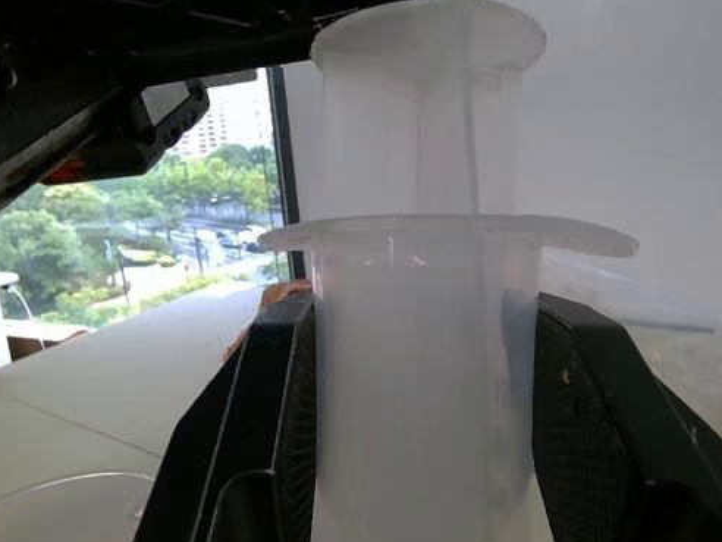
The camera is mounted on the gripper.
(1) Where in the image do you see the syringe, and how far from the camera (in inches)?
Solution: x=416, y=369, 3.2 inches
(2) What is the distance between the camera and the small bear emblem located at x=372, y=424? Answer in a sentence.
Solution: There isn't a small bear emblem in this view.
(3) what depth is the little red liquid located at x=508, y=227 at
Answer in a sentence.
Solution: I can't find the little red liquid in this picture.
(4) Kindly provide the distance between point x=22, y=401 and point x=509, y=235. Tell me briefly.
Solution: Just about 23.3 inches.
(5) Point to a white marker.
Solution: I don't see a white marker.
